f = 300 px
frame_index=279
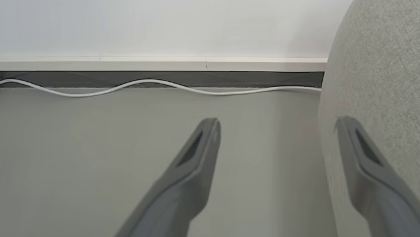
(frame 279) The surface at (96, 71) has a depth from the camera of 57 cm.
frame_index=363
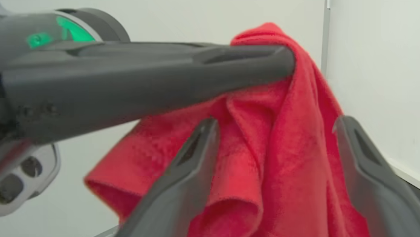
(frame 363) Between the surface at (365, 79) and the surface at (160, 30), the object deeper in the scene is the surface at (365, 79).
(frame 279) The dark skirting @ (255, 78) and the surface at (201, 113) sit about 11 cm from each other.
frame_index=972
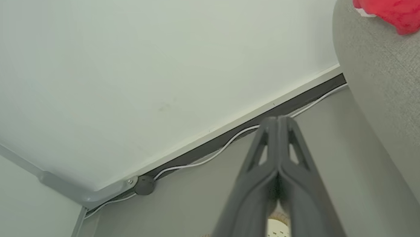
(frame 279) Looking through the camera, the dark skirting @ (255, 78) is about 52 cm away.
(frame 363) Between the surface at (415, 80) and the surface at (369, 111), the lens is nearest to the surface at (415, 80).
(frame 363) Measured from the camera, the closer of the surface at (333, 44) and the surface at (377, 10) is the surface at (377, 10).
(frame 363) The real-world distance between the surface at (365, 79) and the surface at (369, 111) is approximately 9 cm.
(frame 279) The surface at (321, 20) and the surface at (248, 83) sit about 17 cm from each other.
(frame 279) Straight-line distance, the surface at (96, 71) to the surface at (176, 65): 15 cm.
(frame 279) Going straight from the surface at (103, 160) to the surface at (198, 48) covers 22 cm.
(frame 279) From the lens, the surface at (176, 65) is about 53 cm away.
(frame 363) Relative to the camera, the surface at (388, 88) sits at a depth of 65 cm.
